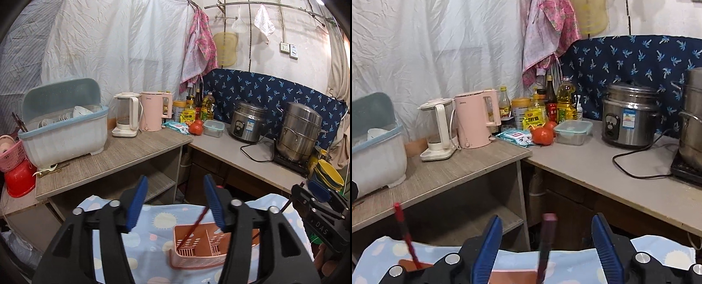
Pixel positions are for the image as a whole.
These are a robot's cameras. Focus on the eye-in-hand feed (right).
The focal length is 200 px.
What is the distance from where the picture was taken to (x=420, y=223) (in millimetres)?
869

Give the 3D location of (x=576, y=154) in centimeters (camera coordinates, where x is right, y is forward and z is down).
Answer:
(19.0, 77.0, 4.5)

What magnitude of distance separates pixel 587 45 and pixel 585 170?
2.707ft

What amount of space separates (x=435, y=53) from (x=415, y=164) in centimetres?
50.7

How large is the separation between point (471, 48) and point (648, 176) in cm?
96.3

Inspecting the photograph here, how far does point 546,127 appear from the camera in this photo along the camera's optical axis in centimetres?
93.6

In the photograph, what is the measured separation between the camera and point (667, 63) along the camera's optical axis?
0.753 metres

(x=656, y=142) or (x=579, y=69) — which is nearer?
(x=656, y=142)

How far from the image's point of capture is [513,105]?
3.368ft

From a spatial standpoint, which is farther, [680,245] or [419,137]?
[419,137]

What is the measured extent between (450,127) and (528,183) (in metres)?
0.439

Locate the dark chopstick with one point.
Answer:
[544, 256]

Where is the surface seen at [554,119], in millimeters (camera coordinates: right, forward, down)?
(146, 1076, -121)

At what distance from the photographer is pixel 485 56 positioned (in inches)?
39.04

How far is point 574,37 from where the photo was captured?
3.692 ft

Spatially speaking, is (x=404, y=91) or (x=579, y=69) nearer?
(x=404, y=91)

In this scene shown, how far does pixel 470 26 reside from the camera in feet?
2.929

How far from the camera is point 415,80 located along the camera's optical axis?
2.539 feet
